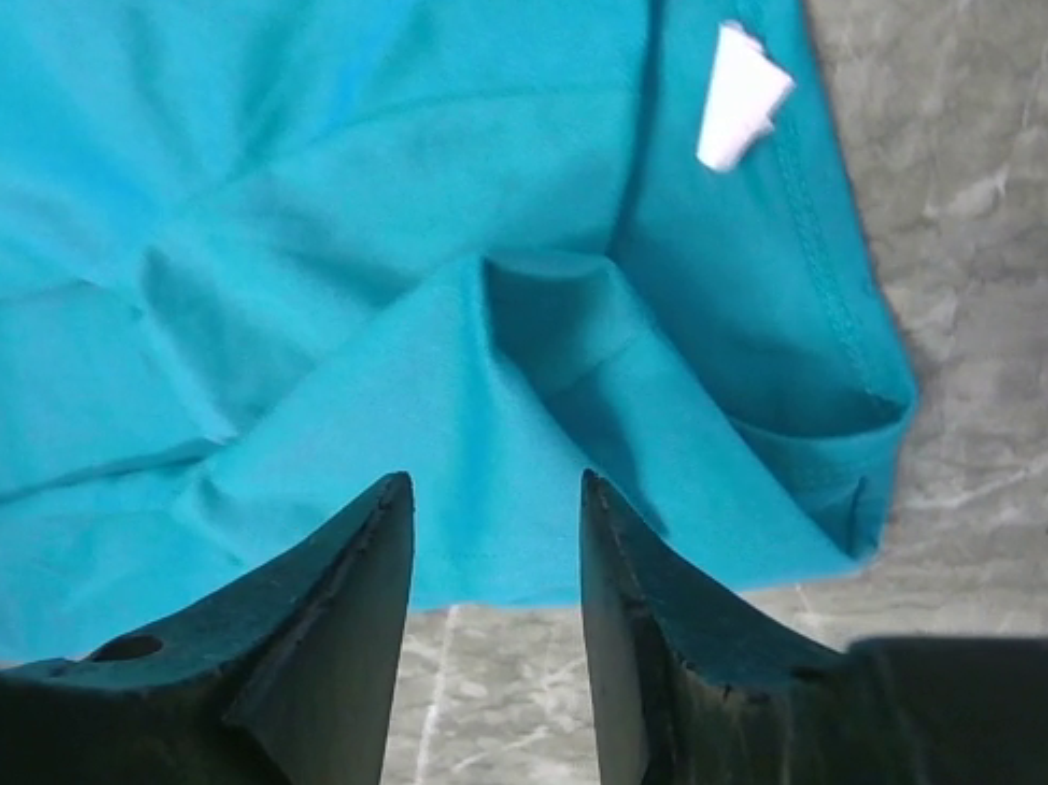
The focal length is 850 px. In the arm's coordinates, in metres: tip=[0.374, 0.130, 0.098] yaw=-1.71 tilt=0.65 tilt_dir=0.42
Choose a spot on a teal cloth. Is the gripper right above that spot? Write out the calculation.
Teal cloth: at (244, 198)
Going straight down, the gripper lands at: (585, 401)
Offset right in the image ≈ -0.107 m
Offset up in the image ≈ 0.040 m
Image right, in the arm's axes = (cos(yaw), sin(yaw)) = (cos(-1.71), sin(-1.71)) = (-0.139, -0.990)
Image up, in the arm's axes = (-sin(yaw), cos(yaw)) = (0.990, -0.139)
Move = offset right × image right + offset up × image up = -0.107 × (-0.139, -0.990) + 0.040 × (0.990, -0.139) = (0.054, 0.100) m
Target = tip + move = (0.374, 0.130) + (0.054, 0.100) = (0.428, 0.230) m
Length of the move = √(0.054² + 0.100²) = 0.114 m
Lined up (within 0.02 m)? 0.114 ≥ 0.02, so no
